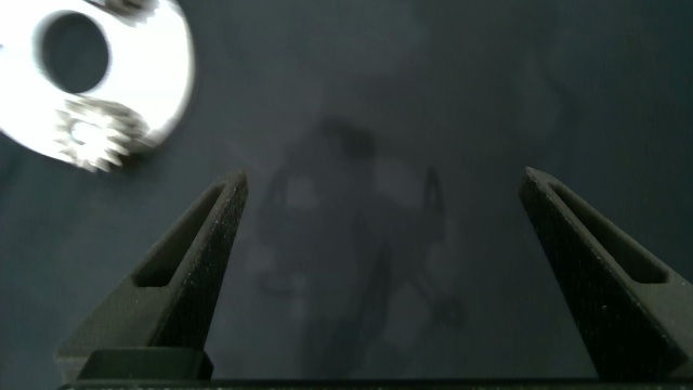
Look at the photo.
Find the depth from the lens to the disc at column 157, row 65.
Maybe 0.223 meters.
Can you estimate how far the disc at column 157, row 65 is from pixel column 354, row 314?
Best guess: 0.219 meters.
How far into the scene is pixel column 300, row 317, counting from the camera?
I'd estimate 0.265 meters.
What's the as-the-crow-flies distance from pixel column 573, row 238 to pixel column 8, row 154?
Roughly 0.326 meters.
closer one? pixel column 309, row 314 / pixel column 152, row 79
Pixel column 152, row 79 is nearer the lens.
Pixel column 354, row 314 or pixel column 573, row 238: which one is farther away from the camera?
That would be pixel column 354, row 314.
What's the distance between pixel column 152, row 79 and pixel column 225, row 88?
Around 0.045 meters, point to point.
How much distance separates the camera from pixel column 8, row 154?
0.236 meters from the camera.
